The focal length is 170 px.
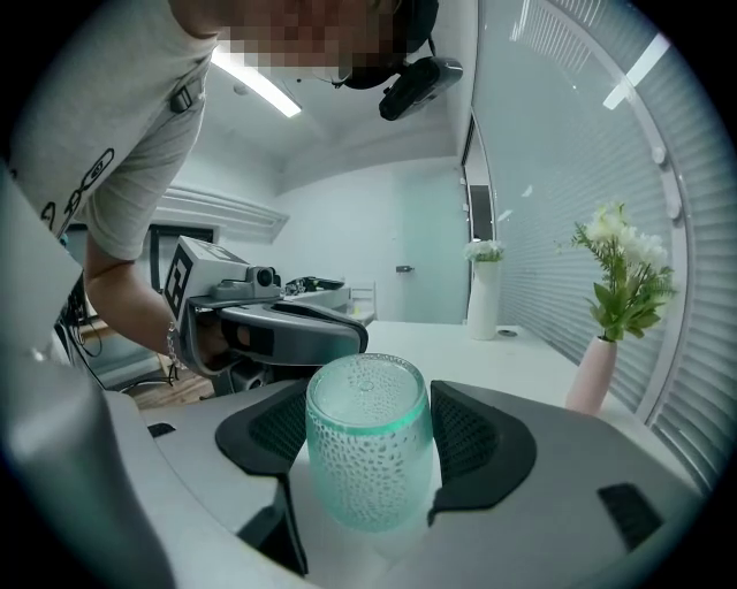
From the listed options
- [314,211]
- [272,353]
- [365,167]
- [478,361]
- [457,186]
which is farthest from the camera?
[314,211]

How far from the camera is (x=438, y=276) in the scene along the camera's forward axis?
6.711ft

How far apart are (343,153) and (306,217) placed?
3.894 feet

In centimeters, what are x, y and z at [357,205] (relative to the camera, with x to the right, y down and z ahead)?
(-16.9, -126.8, 227.4)

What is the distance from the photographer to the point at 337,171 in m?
2.316

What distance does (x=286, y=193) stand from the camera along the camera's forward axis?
8.820ft

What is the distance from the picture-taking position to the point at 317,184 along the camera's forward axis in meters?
2.457

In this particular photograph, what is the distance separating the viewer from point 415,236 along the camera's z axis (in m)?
2.072

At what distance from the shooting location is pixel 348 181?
7.471 ft

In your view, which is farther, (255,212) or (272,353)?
(255,212)

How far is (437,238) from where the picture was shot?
1984mm

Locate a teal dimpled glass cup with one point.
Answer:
[369, 444]

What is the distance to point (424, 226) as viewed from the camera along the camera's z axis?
6.614 feet

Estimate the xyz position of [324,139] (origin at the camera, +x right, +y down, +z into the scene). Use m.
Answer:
(-0.723, -2.485, 2.171)

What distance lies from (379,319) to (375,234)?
1160 millimetres

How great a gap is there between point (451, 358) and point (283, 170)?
12.646 ft

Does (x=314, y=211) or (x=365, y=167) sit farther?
(x=314, y=211)

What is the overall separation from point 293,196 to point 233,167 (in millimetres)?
1102
